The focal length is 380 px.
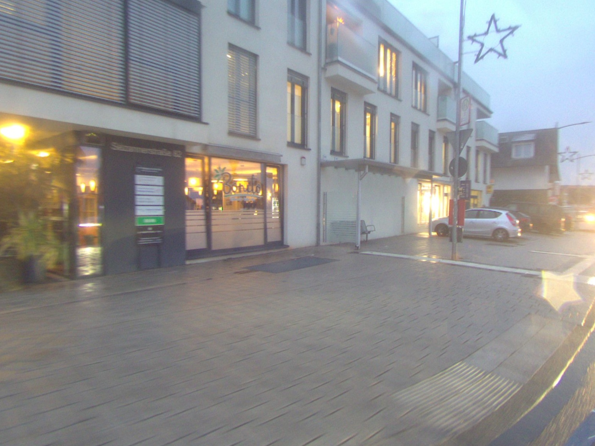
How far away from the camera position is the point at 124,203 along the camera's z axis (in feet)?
27.6

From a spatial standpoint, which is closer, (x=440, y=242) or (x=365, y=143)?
(x=440, y=242)

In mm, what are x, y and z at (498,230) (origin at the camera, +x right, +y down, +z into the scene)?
(9349, 321, 17854)

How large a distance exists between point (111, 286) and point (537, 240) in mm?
18835

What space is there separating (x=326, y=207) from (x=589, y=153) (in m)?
45.9

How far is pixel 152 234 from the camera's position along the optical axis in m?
8.94

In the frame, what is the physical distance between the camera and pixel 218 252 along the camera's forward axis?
1056 centimetres

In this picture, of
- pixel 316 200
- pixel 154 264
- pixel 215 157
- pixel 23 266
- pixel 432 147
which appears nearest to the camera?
pixel 23 266

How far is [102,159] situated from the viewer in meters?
8.04

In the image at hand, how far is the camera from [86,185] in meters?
8.00

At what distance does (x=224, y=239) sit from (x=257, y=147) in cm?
283

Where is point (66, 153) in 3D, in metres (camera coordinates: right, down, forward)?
(-4.85, -1.40, 8.03)

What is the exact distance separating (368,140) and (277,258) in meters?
8.47

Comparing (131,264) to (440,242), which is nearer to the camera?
(131,264)

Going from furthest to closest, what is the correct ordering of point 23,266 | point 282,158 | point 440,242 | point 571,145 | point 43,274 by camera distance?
point 571,145 → point 440,242 → point 282,158 → point 43,274 → point 23,266

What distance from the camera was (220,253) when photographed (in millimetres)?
10486

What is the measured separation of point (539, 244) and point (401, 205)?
6.12 meters

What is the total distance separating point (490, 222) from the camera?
59.4 feet

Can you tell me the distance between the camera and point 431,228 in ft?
61.5

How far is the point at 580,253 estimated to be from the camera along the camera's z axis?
43.6 feet

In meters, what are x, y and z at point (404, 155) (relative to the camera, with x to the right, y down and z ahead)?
(5.39, -3.31, 19.43)

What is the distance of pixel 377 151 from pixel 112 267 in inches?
492

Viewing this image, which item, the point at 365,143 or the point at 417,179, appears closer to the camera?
the point at 365,143
